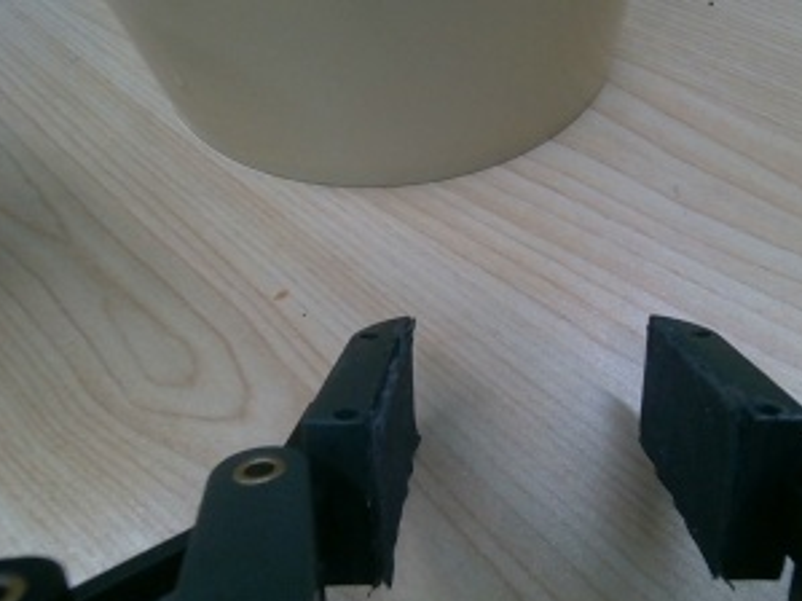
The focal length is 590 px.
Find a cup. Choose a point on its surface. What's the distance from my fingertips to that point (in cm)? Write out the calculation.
Where the fingertips would meet: pixel (528, 355), depth ≈ 11.2 cm
Cup: pixel (347, 92), depth ≈ 11.9 cm
Ahead = object depth − fingertip depth = 11.9 − 11.2 = 0.7 cm
Right of the fingertips ≈ -3.6 cm
Down from the fingertips ≈ -5.3 cm
Total distance = √(ahead² + right² + down²) = √(0.7² + (-3.6)² + (-5.3)²) = 6.4 cm
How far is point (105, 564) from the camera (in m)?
0.097
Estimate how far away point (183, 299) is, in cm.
12.5
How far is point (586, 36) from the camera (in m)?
0.134
